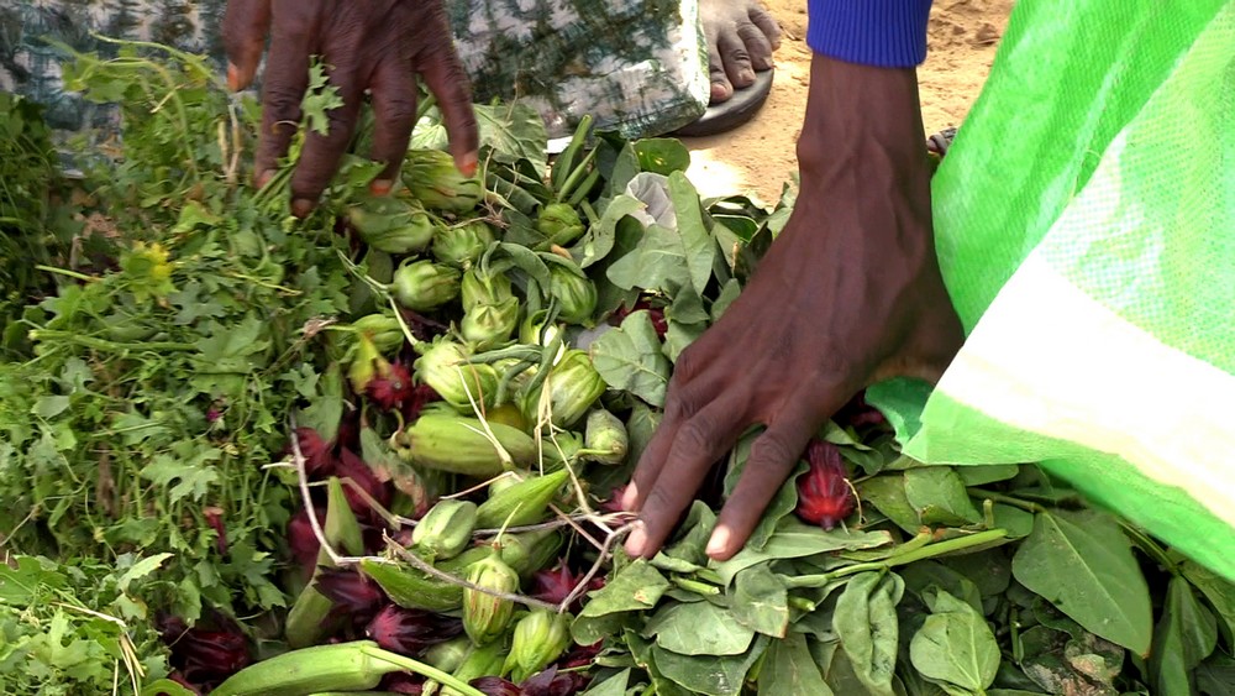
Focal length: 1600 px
Input: please estimate depth for the thin twig @ (460, 580)
Report lengths in cm. Tell me briefly.
Output: Approximately 79.7 cm.
Input: Could you tell me how far apart the green leaf @ (1088, 575) and the thin twig @ (460, 580) really are, in cm? Tell me briefly.
Output: Roughly 30.7 cm in a straight line.
Input: From where the camera sits, does point (510, 156) lie nearer than the green leaf @ (1088, 575)?
Output: no
Input: Is the green seed pod @ (521, 501) nearer than 100 cm to the camera or not?
Output: yes
Input: From where this photo was taken, how far away is point (301, 572), in cm? Tell me briefly.
Output: 85.2 cm from the camera.
